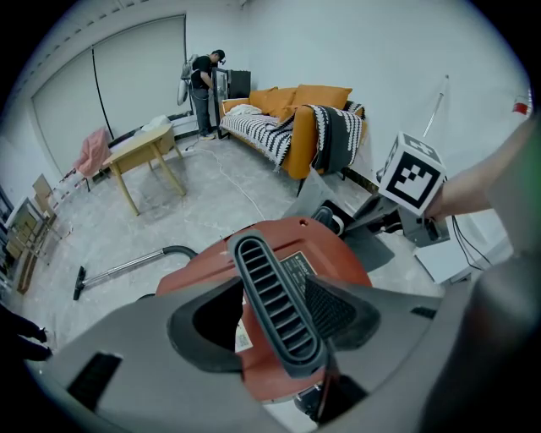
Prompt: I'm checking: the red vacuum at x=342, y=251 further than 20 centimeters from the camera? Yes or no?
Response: no

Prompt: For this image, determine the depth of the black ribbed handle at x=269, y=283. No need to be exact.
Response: about 9 centimeters

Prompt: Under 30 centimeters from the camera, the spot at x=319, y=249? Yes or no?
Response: yes

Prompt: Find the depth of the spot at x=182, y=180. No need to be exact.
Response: about 98 centimeters

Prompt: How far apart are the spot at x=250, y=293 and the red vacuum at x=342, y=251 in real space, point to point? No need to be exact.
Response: about 11 centimeters

